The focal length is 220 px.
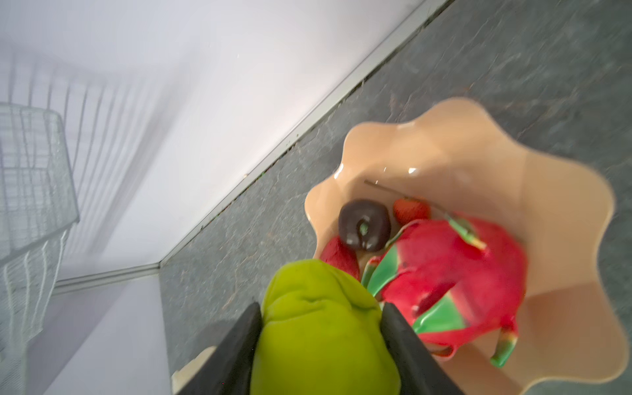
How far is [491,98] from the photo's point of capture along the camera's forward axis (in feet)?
0.73

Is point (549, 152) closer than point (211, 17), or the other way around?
point (549, 152)

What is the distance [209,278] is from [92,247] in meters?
0.30

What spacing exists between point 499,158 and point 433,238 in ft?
0.28

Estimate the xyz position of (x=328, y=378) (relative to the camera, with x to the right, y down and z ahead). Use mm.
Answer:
(3, 58, 73)

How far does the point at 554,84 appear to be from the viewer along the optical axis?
0.20 m

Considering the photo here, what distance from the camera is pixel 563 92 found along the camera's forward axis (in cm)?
19.1

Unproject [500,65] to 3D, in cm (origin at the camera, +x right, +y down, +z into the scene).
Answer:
(17.9, -11.6, 21.9)

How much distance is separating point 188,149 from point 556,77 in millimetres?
460

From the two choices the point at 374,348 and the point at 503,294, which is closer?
the point at 374,348

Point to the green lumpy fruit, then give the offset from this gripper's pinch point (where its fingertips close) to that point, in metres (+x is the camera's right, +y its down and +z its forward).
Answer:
(318, 328), offset (0.001, -0.004, -0.015)

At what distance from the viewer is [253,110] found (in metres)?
0.34

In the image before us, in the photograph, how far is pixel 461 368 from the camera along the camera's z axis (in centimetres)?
19.2

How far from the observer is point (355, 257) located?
250mm

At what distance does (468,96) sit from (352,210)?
0.17 m

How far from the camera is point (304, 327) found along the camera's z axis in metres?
0.08

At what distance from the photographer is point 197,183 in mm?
459

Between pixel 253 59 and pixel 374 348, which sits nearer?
pixel 374 348
